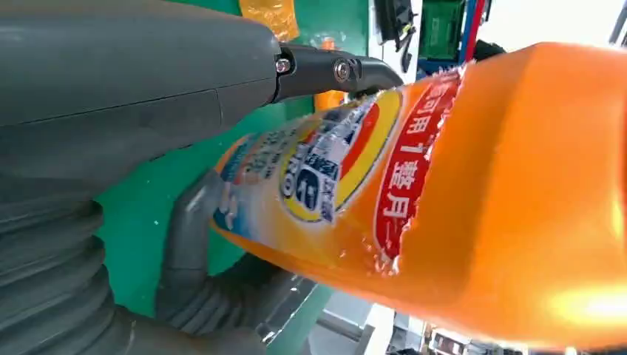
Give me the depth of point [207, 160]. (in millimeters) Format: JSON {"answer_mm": 421}
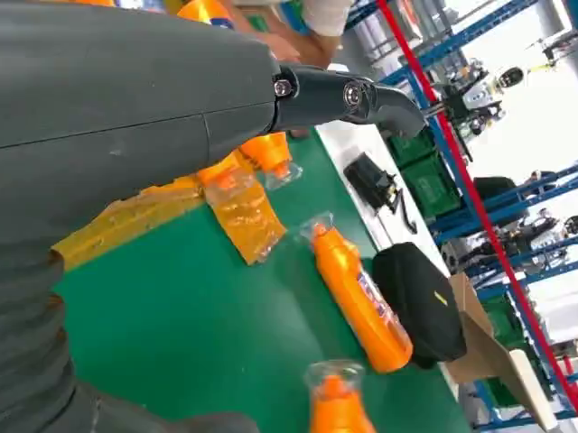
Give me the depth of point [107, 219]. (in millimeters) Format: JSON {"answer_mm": 394}
